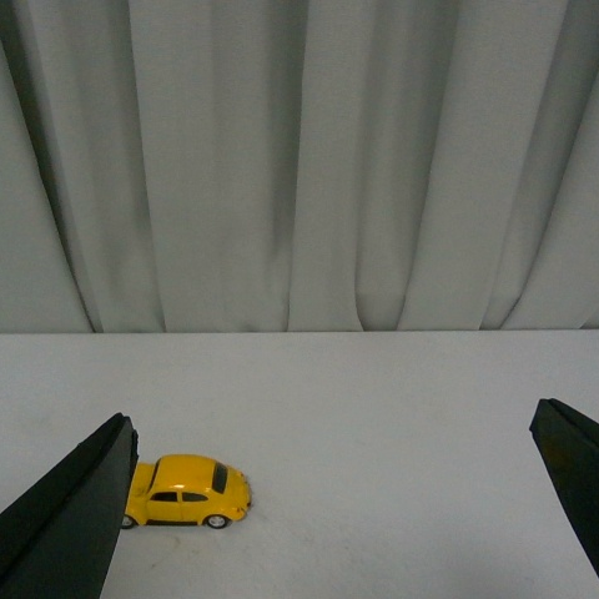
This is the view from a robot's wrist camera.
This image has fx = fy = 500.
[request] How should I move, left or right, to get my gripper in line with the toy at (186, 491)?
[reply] Left for the toy at (186, 491).
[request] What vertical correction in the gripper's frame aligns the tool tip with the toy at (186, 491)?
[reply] You'd move 22.5 centimeters down.
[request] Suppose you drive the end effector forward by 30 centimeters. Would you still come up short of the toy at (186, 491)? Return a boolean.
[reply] False
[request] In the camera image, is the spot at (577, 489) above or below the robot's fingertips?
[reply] In the camera image, the spot at (577, 489) is below the robot's fingertips.
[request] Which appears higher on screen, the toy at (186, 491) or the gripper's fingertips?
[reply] In the camera image, the gripper's fingertips appear higher than the toy at (186, 491).
